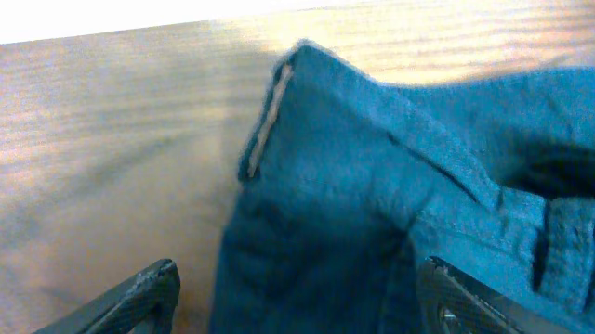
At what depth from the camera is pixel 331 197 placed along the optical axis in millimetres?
112

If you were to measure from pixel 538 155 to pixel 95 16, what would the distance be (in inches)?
8.26

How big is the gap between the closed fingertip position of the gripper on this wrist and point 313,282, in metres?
0.016

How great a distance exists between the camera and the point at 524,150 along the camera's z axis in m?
0.135

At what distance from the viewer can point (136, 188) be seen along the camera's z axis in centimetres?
11.6

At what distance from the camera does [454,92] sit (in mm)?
146

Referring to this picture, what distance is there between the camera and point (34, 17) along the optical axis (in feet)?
0.421

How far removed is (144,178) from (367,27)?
0.457 ft

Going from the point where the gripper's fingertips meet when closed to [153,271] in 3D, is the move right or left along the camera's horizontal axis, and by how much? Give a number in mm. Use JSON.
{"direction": "left", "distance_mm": 38}

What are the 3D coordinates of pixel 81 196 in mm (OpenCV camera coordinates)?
(-82, 11, 112)

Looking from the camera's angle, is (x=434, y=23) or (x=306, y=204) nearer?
(x=306, y=204)

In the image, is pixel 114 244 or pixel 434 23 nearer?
pixel 114 244

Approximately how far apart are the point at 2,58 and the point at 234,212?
12.3cm

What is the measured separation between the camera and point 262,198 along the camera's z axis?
0.114 meters

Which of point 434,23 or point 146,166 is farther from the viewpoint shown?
point 434,23

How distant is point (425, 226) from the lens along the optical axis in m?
0.108

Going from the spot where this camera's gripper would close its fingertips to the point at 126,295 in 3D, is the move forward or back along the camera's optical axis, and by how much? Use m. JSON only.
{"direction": "back", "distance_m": 0.028}

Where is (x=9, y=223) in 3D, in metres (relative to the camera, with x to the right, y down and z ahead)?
(-0.102, 0.019, 0.105)

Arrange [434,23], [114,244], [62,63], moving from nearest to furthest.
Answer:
[114,244] < [62,63] < [434,23]

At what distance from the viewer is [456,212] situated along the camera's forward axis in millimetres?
110

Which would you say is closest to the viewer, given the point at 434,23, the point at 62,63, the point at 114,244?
the point at 114,244

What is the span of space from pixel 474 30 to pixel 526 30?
3.8cm

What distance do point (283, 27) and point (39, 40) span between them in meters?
0.113

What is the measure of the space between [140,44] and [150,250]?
0.098 m

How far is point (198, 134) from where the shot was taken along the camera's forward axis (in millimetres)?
129

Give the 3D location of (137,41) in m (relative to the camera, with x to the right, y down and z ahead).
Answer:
(-0.078, -0.061, 0.143)

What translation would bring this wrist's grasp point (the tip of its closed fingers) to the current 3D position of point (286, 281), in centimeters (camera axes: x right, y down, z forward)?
(-0.4, 0.7, 1.2)
